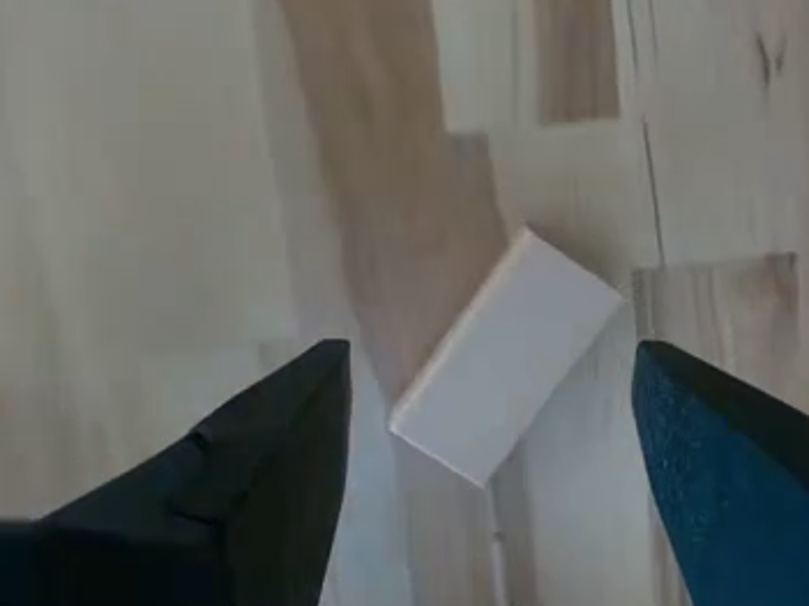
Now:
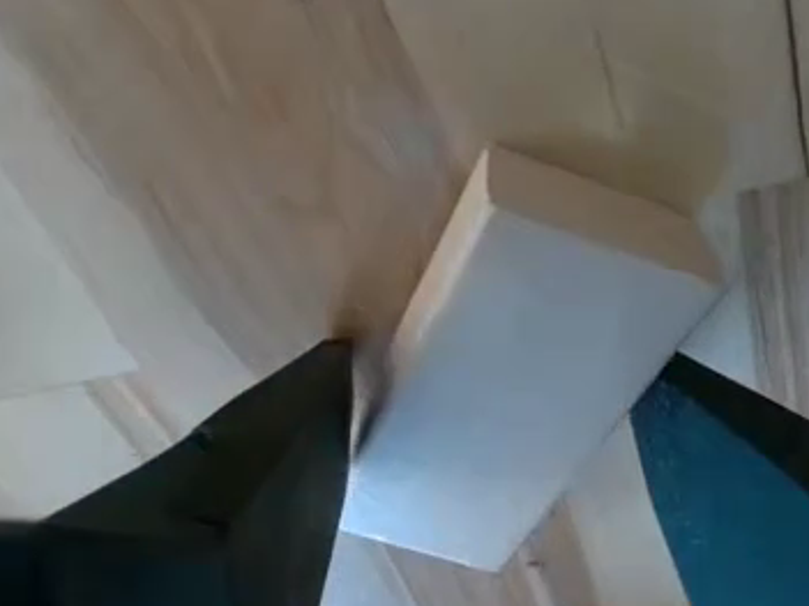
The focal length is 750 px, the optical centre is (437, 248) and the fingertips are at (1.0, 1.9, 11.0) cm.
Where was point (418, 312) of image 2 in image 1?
[478, 300]
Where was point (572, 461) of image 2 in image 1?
[532, 410]
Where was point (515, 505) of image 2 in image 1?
[496, 438]
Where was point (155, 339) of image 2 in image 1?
[317, 318]
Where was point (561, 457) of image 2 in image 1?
[525, 406]
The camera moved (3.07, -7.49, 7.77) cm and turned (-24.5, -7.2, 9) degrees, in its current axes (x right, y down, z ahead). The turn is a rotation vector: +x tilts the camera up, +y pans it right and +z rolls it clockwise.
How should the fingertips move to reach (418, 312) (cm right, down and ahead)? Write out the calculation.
Same point in image 1: (478, 300)
Lens distortion: small
Corrected for the turn = (478, 300) rotated by (24.5, 7.2, -9) degrees = (562, -50)
Shift in y = -50 − 312 = -362 px
Pixels from centre = -50 − 248 = -298 px
Depth = (focal length × move down − pixels from centre × move ahead) / shift = (750 × (-7.49) − (-298) × 7.77) / (-362) = (-5617.5 − (-2315.46)) / (-362) = -3302.04 / (-362) = 9.1 cm
Right of the camera = (x − centre x) × depth / focal length = (418 − 437) × 9.1 / 750 = -0.2 cm
Down from the camera = (y − centre y) × depth / focal length = (312 − 248) × 9.1 / 750 = 0.8 cm
From the fingertips = (right, down, depth) − fingertips = (-0.2, 0.8, 9.1) − (1.0, 1.9, 11.0) = (-1.2, -1.1, -1.9) cm
Between the fingers? maybe
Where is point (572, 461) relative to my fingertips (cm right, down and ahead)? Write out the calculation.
Same point in image 1: (532, 410)
Lens distortion: small
Corrected for the turn = (532, 410) rotated by (24.5, 7.2, -9) degrees = (631, 60)
Shift in y = 60 − 461 = -401 px
Pixels from centre = 60 − 248 = -188 px
Depth = (focal length × move down − pixels from centre × move ahead) / shift = (750 × (-7.49) − (-188) × 7.77) / (-401) = (-5617.5 − (-1460.76)) / (-401) = -4156.74 / (-401) = 10.4 cm
Right of the camera = (x − centre x) × depth / focal length = (572 − 437) × 10.4 / 750 = 1.9 cm
Down from the camera = (y − centre y) × depth / focal length = (461 − 248) × 10.4 / 750 = 3.0 cm
From the fingertips = (right, down, depth) − fingertips = (1.9, 3.0, 10.4) − (1.0, 1.9, 11.0) = (0.9, 1.1, -0.6) cm
Between the fingers? yes
